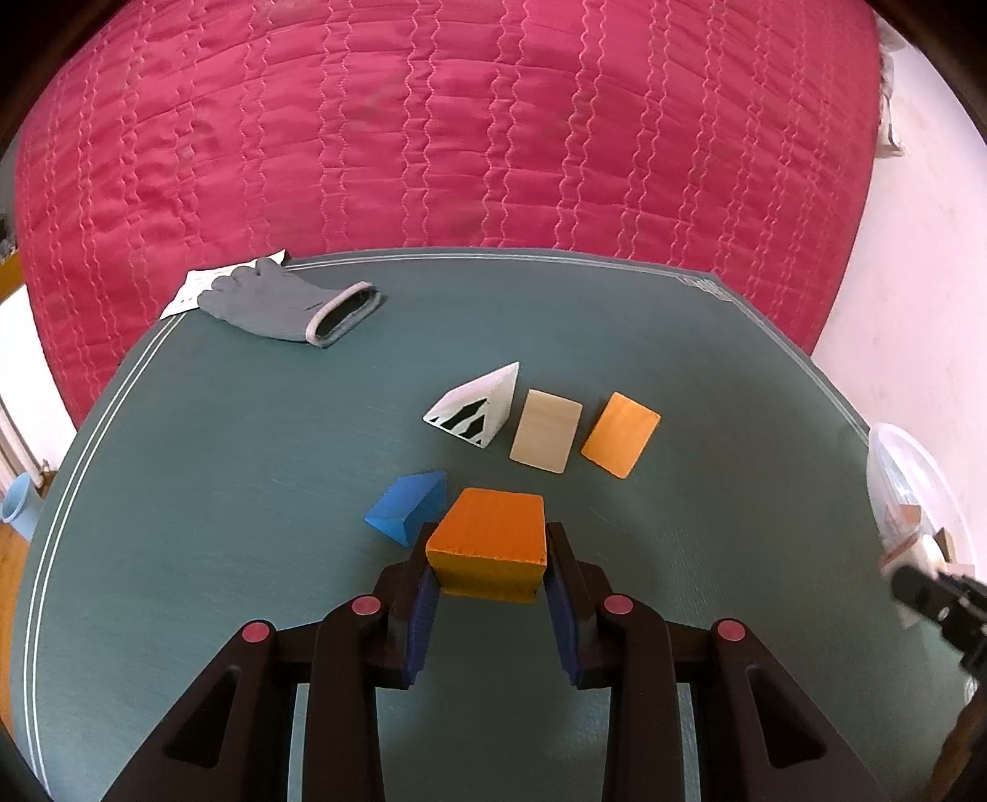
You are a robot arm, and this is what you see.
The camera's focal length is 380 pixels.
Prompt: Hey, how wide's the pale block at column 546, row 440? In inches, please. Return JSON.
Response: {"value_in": 1.2}

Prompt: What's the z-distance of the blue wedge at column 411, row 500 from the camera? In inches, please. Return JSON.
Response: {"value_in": 6.0}

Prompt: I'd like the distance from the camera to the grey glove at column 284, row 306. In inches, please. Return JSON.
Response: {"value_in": 10.6}

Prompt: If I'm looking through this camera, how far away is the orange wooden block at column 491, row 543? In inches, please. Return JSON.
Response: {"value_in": 3.8}

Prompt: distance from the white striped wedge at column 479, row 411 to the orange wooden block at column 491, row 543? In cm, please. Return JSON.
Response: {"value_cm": 10.1}

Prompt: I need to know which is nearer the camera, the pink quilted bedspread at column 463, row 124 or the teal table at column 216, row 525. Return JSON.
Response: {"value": "teal table"}

